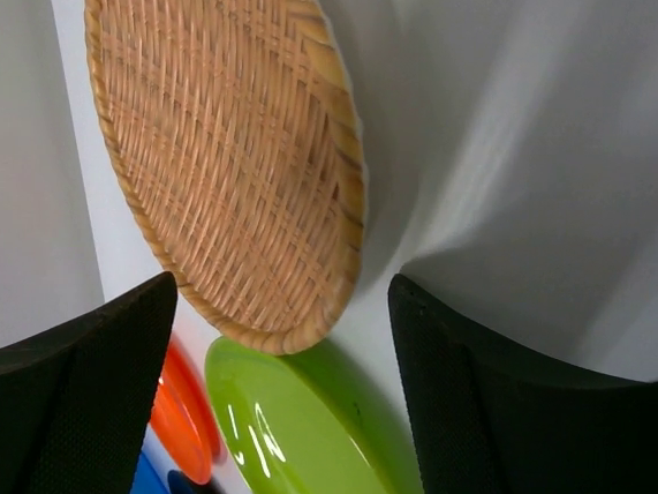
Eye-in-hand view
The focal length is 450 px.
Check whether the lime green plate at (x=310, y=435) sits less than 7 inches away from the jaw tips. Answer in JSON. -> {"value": true}
